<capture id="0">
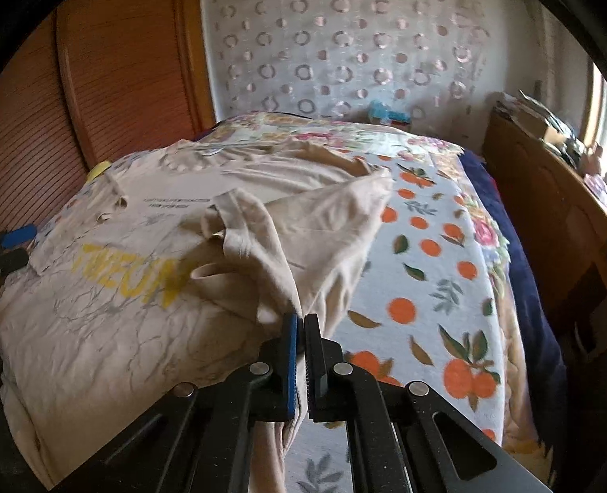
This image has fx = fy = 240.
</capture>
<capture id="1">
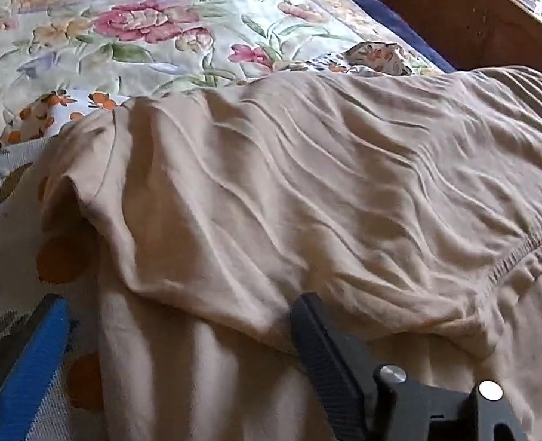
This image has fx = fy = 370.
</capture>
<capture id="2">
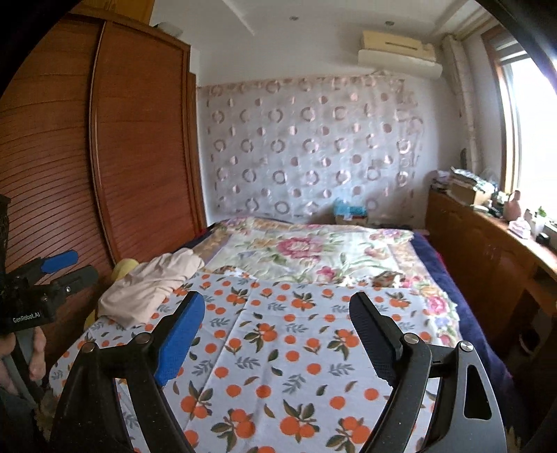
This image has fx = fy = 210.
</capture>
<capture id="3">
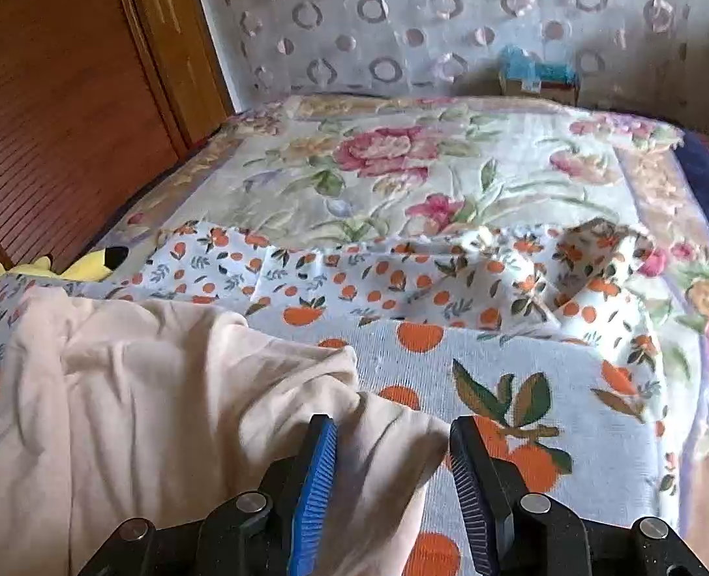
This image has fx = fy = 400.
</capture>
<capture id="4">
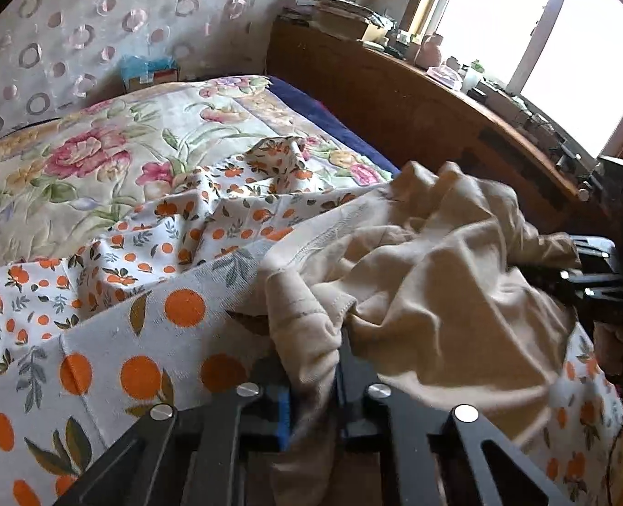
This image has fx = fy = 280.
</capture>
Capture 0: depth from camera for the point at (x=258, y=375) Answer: 7.1cm
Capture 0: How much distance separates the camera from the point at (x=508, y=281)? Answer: 38.5cm
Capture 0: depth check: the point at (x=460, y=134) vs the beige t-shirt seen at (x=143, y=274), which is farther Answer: the point at (x=460, y=134)
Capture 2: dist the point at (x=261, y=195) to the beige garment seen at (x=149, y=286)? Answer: 183.6cm
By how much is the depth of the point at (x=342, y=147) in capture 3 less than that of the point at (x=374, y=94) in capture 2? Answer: 53.2cm
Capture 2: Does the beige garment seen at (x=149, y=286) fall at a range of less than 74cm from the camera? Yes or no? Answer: yes
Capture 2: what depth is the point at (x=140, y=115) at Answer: 76.2cm
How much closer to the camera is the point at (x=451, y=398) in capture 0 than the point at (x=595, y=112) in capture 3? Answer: 79.7cm
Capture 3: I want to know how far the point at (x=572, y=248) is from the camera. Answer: 54.9cm
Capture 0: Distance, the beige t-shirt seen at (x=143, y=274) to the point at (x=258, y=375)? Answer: 17.2cm
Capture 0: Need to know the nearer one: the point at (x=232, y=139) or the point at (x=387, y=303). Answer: the point at (x=387, y=303)
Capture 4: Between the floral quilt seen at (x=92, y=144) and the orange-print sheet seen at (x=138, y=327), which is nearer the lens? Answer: the orange-print sheet
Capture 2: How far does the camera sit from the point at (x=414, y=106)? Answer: 145.0cm
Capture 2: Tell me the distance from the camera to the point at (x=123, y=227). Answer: 78.6cm
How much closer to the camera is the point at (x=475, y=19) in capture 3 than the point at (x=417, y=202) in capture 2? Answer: 43.2cm
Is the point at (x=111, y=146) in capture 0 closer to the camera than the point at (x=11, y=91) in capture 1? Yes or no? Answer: no
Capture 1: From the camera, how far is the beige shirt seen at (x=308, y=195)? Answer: 14.8cm
